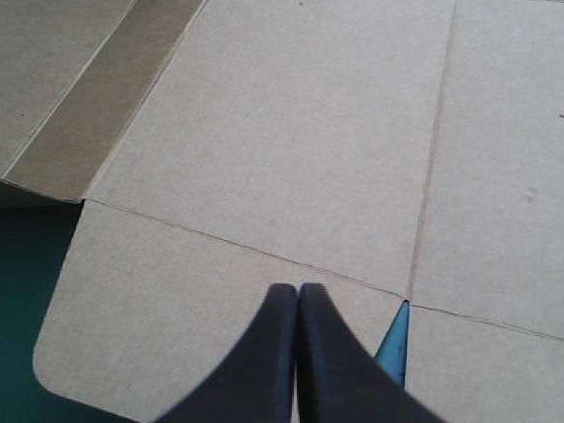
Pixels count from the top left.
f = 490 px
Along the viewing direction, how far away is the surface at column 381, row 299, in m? 0.264 m.
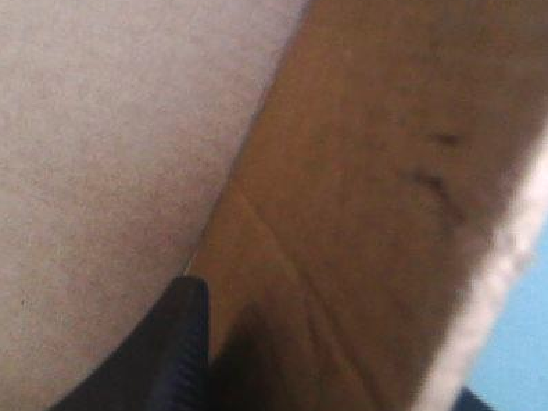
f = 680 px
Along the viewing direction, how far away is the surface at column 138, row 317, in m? 0.172 m.
